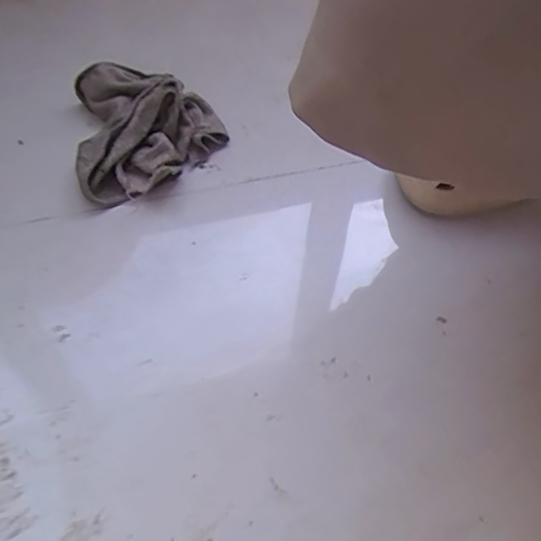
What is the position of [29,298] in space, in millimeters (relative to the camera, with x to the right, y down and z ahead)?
(-191, 22, 428)

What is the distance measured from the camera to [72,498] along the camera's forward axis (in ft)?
1.135

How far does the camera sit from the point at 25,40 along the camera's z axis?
615 millimetres

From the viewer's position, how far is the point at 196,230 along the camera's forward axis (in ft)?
1.556

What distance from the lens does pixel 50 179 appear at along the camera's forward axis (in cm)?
62.2

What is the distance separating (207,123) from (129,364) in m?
0.255

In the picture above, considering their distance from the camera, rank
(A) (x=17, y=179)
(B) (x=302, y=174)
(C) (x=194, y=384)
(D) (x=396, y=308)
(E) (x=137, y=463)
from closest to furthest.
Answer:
(E) (x=137, y=463) → (C) (x=194, y=384) → (D) (x=396, y=308) → (B) (x=302, y=174) → (A) (x=17, y=179)

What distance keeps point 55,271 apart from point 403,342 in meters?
0.286

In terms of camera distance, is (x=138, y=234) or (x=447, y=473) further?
(x=138, y=234)

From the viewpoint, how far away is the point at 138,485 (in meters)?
0.351

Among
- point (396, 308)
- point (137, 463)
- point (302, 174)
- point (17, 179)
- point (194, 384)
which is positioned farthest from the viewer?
point (17, 179)

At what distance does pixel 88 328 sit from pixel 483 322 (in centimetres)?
31.1

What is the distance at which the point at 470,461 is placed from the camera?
369mm

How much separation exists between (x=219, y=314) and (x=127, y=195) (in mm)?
150

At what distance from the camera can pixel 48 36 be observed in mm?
614

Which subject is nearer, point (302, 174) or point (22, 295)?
point (22, 295)

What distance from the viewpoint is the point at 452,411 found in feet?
1.275

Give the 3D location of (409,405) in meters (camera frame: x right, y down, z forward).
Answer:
(0.102, 0.098, 0.393)

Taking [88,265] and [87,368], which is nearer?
[87,368]

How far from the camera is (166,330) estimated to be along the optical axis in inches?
16.45

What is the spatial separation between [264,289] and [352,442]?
13.9 centimetres

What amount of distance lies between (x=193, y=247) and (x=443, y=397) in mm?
235

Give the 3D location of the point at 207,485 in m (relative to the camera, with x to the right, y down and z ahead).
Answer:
(-0.041, 0.141, 0.355)
